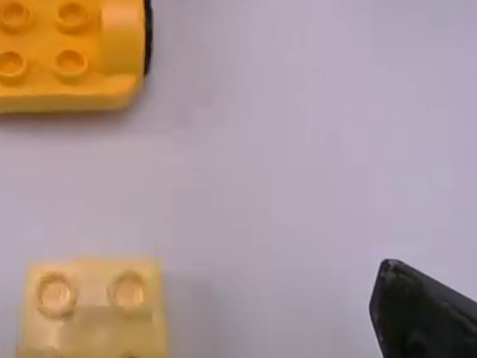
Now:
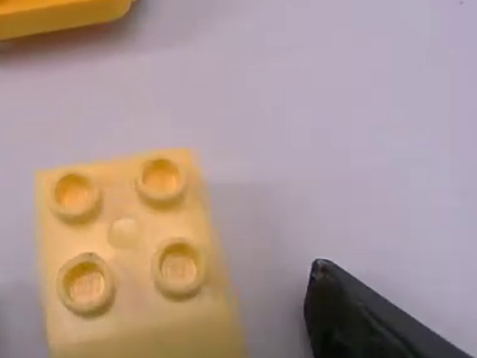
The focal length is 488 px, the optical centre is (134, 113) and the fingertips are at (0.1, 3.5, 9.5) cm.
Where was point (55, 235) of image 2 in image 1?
[34, 330]
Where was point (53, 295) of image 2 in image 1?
out of view
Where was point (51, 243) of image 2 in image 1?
[30, 336]
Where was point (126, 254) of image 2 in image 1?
[90, 356]
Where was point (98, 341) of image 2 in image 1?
out of view
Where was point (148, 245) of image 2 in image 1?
[110, 351]
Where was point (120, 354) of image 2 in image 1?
out of view
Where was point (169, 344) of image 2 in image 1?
out of view
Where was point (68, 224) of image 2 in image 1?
[47, 320]
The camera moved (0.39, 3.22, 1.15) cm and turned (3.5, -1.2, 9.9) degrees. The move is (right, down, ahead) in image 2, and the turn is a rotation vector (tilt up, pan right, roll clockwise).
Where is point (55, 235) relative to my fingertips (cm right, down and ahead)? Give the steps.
In image 1: (34, 330)
Lens distortion: small
Corrected for the turn = (34, 330) rotated by (-3.5, 1.2, -9.9) degrees = (84, 379)
Disparity in y = 379 - 235 = 144 px
Pixels from centre = 379 - 113 = 266 px
Depth = (focal length · move down - pixels from centre · move ahead) / disparity = (488 · 3.22 - 266 · 1.15) / 144 = (1571.36 - 305.9) / 144 = 1265.46 / 144 = 8.8 cm
Right of the camera = (x - centre x) · depth / focal length = (55 - 134) · 8.8 / 488 = -1.4 cm
Down from the camera = (y - centre y) · depth / focal length = (235 - 113) · 8.8 / 488 = 2.2 cm
Offset = (right, down, depth) - fingertips = (-1.4, 2.2, 8.8) - (0.1, 3.5, 9.5) = (-1.5, -1.3, -0.7) cm
Between the fingers? maybe
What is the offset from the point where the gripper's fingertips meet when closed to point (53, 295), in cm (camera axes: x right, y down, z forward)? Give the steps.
In image 1: out of view, so can't triangulate
Estimated depth ≈ 8.1 cm
Right of the camera = (x - centre x) · depth / focal length = (53 - 134) · 8.1 / 488 = -1.3 cm
Down from the camera = (y - centre y) · depth / focal length = (295 - 113) · 8.1 / 488 = 3.0 cm
Offset = (right, down, depth) - fingertips = (-1.3, 3.0, 8.1) - (0.1, 3.5, 9.5) = (-1.4, -0.5, -1.4) cm
Between the fingers? maybe
